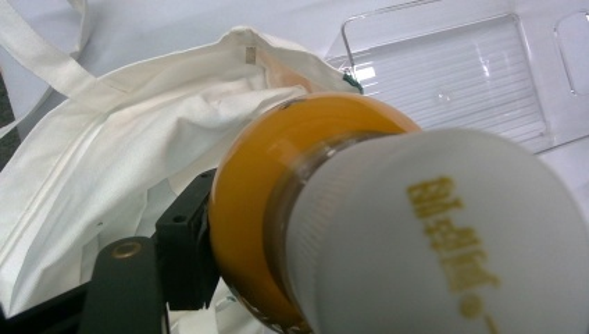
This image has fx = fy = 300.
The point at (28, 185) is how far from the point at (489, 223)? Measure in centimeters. about 29.1 cm
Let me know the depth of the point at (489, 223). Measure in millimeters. about 46 mm
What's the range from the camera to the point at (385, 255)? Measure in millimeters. about 47 mm
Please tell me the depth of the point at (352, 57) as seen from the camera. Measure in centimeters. about 32.0 cm
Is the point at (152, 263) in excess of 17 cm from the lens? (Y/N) N
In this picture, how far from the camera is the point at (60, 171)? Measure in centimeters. about 23.3 cm
